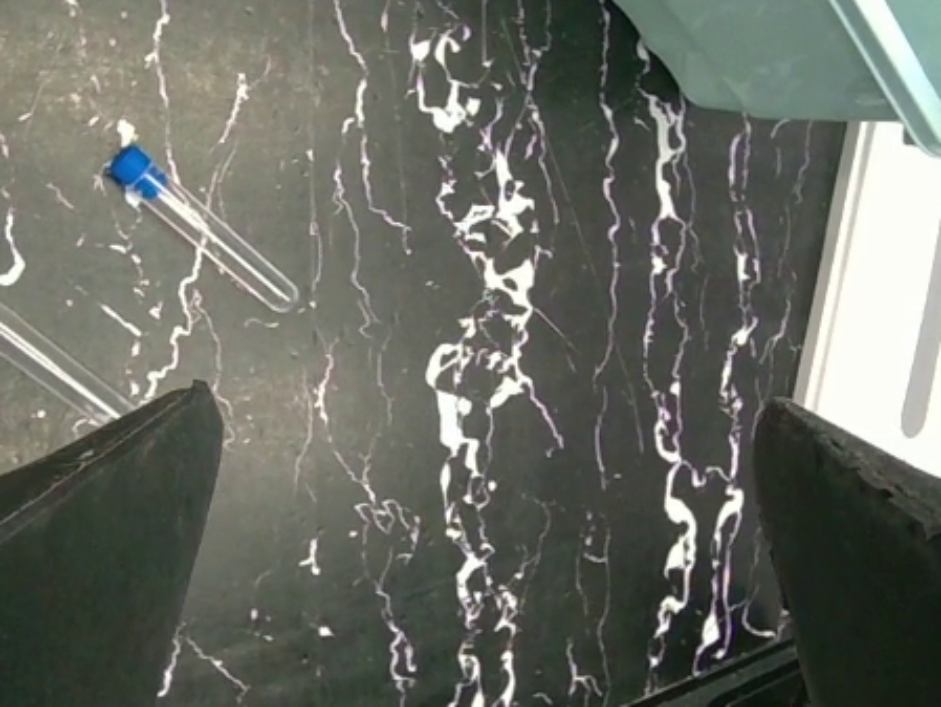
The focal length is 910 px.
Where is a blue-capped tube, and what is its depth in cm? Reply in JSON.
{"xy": [135, 173], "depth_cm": 31.1}
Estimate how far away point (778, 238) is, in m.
0.52
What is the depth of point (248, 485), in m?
0.36
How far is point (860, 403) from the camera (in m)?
0.57
